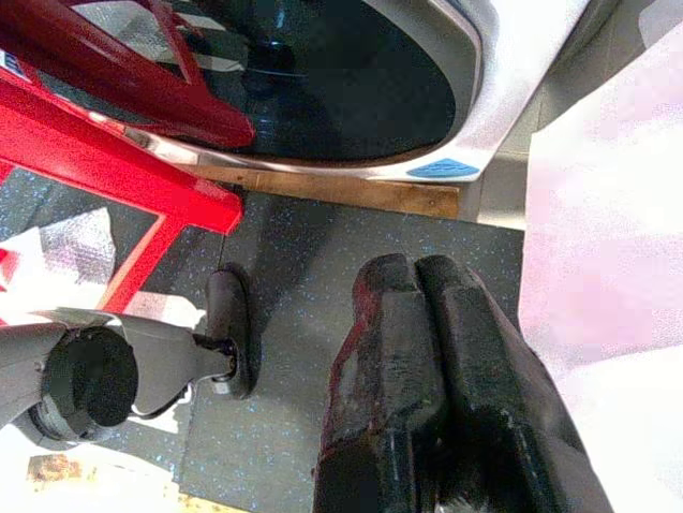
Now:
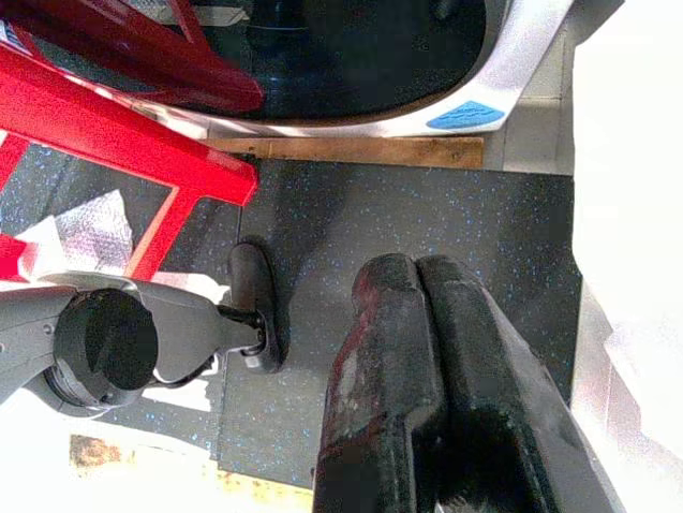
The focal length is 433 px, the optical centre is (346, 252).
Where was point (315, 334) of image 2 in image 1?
[286, 364]
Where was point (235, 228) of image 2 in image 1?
[216, 254]
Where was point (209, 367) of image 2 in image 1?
[182, 397]
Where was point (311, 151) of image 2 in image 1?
[296, 187]
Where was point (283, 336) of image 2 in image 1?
[255, 364]
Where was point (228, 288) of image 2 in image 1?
[205, 313]
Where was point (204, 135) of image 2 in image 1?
[194, 161]
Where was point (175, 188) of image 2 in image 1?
[160, 216]
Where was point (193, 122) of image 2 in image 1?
[185, 148]
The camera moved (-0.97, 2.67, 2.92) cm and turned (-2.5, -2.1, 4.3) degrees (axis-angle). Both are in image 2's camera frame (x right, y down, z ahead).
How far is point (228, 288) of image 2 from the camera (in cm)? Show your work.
Same point in image 1: (205, 313)
Lens distortion: small
With the camera's turn undone = (205, 313) rotated by (2.5, 2.1, -4.3) degrees = (227, 303)
Disparity in y = 303 − 288 = 15 px
Pixels from centre = 303 − 252 = 51 px
Depth = (focal length × move down − pixels from centre × move ahead) / disparity = (433 × 2.67 − 51 × 2.92) / 15 = (1156.11 − 148.92) / 15 = 1007.19 / 15 = 67.1 cm
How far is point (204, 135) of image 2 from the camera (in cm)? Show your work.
Same point in image 1: (194, 161)
Lens distortion: small
With the camera's turn undone = (194, 161) rotated by (2.5, 2.1, -4.3) degrees = (203, 153)
Disparity in y = 153 − 135 = 18 px
Pixels from centre = 153 − 252 = -99 px
Depth = (focal length × move down − pixels from centre × move ahead) / disparity = (433 × 2.67 − (-99) × 2.92) / 18 = (1156.11 − (-289.08)) / 18 = 1445.19 / 18 = 80.3 cm
